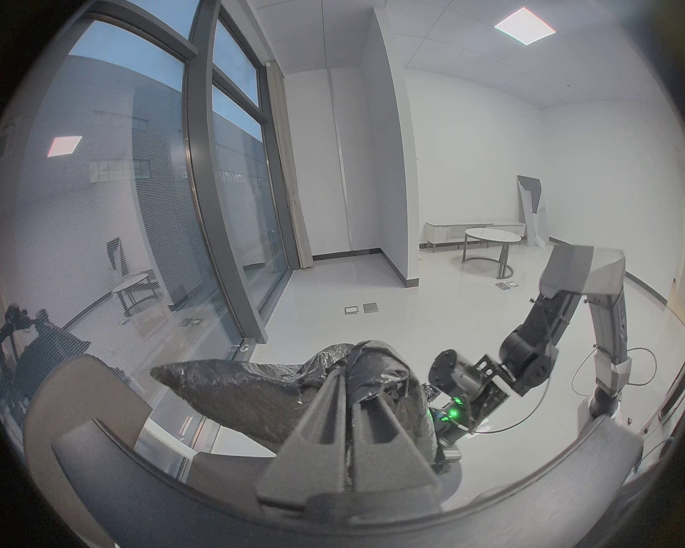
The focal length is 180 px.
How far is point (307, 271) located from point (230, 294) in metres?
1.496

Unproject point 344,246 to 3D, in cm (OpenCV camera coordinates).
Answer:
(4.3, -43.5, 285.9)

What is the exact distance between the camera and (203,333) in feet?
2.877

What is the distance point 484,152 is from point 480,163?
0.216m

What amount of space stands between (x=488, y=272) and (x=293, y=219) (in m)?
2.548

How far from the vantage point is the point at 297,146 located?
2210 millimetres

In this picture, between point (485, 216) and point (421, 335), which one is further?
point (485, 216)

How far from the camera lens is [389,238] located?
2.275 metres

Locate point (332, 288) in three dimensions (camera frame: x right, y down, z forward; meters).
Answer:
(-0.101, 0.146, 2.006)

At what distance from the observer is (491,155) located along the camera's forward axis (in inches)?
84.14

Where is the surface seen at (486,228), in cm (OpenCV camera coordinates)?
(197.1, -62.5, 208.9)

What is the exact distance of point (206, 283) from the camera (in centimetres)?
97.2

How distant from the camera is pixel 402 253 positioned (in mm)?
1870

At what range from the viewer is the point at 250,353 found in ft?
3.836

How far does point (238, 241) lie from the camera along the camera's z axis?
1.366 metres

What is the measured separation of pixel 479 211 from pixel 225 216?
3.367 m

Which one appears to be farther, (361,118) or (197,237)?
(361,118)

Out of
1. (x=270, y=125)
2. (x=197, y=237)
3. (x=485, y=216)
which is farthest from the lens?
(x=485, y=216)

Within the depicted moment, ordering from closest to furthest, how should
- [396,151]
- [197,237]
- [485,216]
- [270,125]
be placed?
[197,237] < [396,151] < [270,125] < [485,216]

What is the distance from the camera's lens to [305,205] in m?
2.557

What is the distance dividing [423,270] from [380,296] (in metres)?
0.779

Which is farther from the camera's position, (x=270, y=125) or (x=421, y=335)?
(x=270, y=125)

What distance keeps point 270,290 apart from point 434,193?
2592 mm
